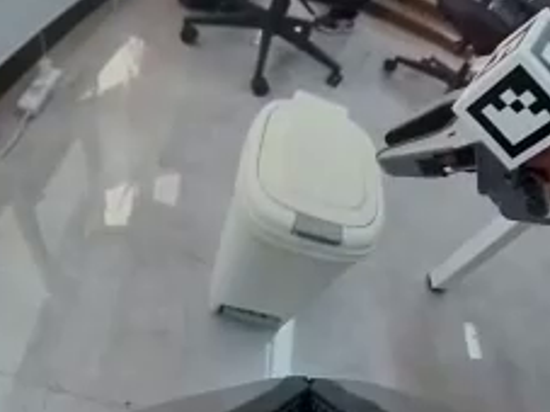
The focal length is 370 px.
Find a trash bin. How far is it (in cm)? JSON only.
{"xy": [306, 212], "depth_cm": 46.3}
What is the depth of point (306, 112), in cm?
60.2
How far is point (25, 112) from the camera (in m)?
0.830
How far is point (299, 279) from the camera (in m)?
0.545
